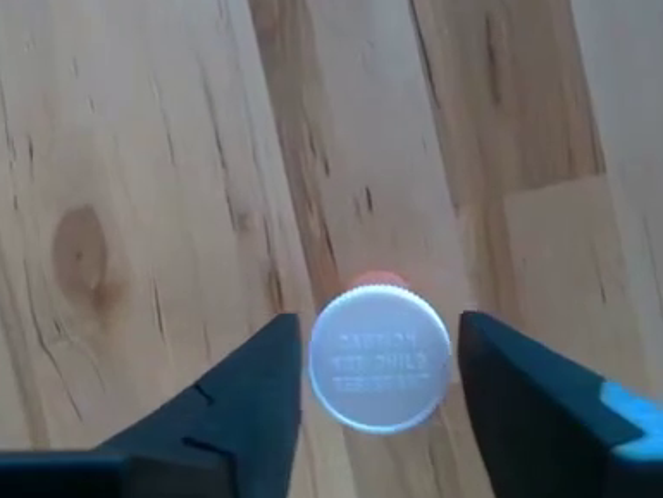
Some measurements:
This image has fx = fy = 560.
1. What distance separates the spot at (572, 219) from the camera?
15.2 cm
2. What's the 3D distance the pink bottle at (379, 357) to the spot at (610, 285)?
8.8 cm
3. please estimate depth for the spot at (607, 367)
15.4 cm
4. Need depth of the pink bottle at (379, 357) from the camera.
9.8 cm
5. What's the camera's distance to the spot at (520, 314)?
15.5 cm
